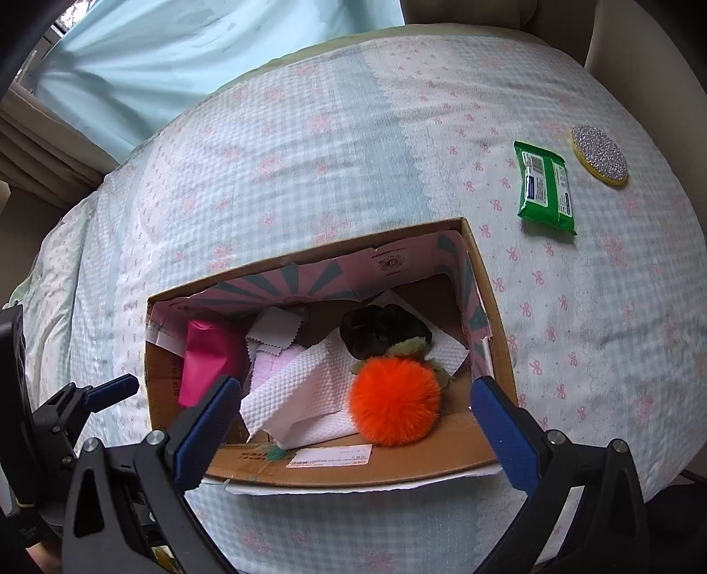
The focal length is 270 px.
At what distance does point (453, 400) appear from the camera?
0.232 metres

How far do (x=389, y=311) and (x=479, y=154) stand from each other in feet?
0.803

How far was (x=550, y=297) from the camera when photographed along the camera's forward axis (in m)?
0.232

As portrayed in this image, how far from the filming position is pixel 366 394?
0.197 metres

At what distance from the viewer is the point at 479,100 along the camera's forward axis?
29.7cm

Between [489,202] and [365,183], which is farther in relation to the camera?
[365,183]

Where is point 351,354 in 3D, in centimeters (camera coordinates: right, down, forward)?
(-0.2, 4.6, 23.9)

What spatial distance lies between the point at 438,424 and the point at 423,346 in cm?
7.2

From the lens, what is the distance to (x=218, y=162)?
0.396 meters

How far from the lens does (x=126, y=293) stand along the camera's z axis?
39.8cm

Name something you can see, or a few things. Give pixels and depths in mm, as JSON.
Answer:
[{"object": "green packet", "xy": [546, 188], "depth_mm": 235}, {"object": "bed", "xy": [309, 155], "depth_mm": 342}]

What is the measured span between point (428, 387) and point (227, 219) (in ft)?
1.139

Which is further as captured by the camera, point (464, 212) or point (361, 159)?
point (361, 159)

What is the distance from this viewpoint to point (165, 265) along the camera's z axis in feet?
1.233

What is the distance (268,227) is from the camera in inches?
13.13

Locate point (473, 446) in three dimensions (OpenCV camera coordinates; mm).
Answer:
(82, 99, 155)

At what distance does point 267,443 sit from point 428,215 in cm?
30.4

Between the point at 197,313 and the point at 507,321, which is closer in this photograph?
the point at 507,321
